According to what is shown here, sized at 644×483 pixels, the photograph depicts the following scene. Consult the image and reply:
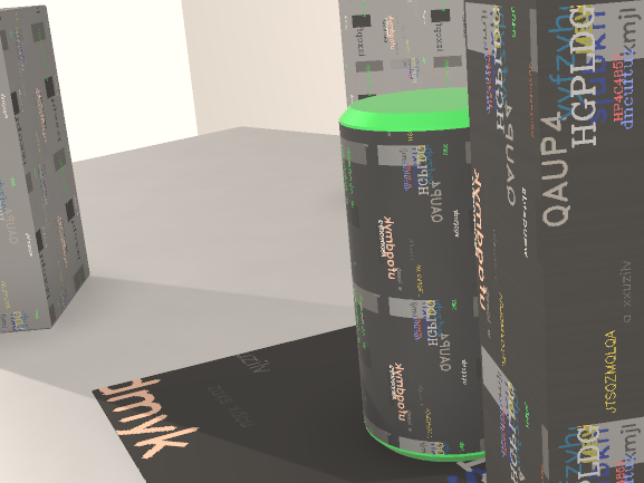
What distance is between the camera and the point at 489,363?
284mm

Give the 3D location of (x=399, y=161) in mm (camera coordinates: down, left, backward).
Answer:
(-25, -24, -312)

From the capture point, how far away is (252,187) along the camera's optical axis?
0.810 meters

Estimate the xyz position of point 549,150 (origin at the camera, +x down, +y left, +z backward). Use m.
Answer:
(-0.020, -0.050, -0.217)

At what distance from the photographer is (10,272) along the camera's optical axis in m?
0.510

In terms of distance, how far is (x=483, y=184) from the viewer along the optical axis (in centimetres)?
26.7

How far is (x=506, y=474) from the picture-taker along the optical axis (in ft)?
0.918

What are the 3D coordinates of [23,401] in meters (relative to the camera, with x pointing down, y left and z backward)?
(0.069, 0.128, -0.431)

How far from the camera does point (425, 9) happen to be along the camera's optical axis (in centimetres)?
66.8

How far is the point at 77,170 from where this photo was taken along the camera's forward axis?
956 millimetres

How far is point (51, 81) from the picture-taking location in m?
0.561

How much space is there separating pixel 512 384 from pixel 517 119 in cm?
7.4

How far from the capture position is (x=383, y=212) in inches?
12.63

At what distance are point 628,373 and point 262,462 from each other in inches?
6.33
